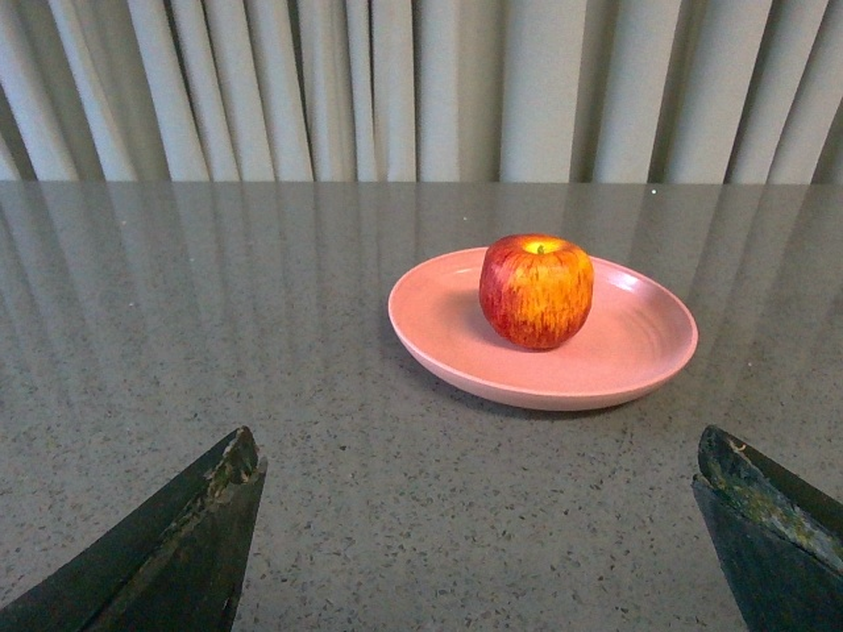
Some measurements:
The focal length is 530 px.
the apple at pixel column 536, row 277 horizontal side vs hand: right
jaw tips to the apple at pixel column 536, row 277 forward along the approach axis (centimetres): 19.8
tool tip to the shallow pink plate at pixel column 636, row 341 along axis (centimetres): 21.0
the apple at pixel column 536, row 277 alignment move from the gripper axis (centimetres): right by 5.8, down by 5.9
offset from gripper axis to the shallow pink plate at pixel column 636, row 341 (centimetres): right by 13.1, down by 11.0
